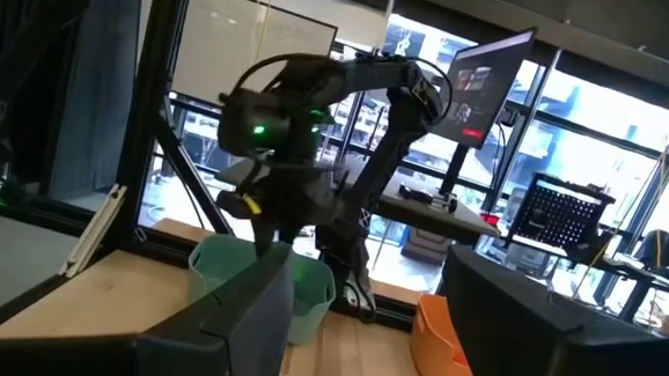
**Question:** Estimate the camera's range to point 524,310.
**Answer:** Around 2.6 inches.

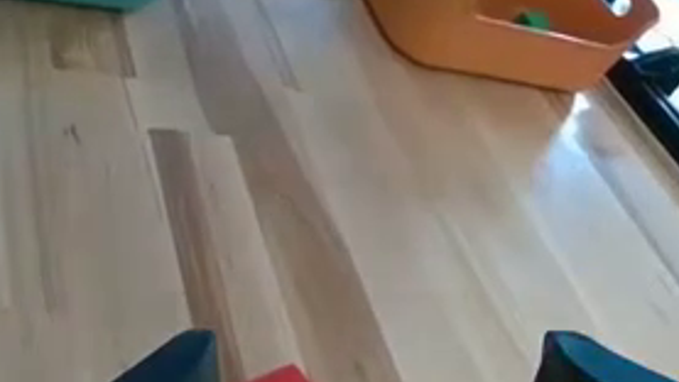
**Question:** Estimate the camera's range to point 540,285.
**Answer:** Around 16.8 inches.

